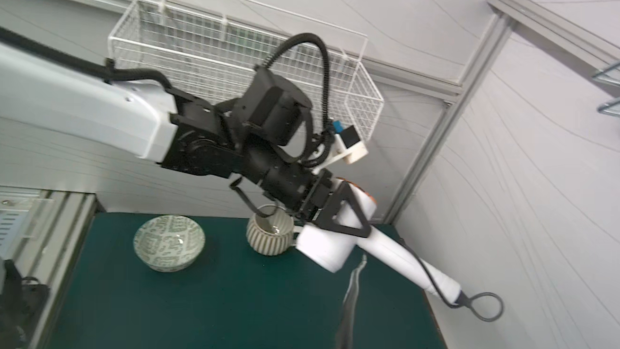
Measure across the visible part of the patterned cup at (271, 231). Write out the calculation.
Actual span: about 10.5 cm
Endpoints: (252, 216), (289, 246)
Span in the image = sqrt((289 - 252)^2 + (246 - 216)^2) = 48 px
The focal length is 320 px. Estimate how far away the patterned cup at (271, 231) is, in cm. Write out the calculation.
Distance from the camera = focal length * actual span / span in the image = 320 * 10.5 / 48 = 70.0 cm
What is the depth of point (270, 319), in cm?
64.3
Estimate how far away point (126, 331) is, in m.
0.543
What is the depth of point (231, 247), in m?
0.728
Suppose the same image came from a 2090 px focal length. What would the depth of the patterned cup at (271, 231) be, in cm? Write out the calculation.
Distance from the camera = focal length * actual span / span in the image = 2090 * 10.5 / 48 = 457.2 cm
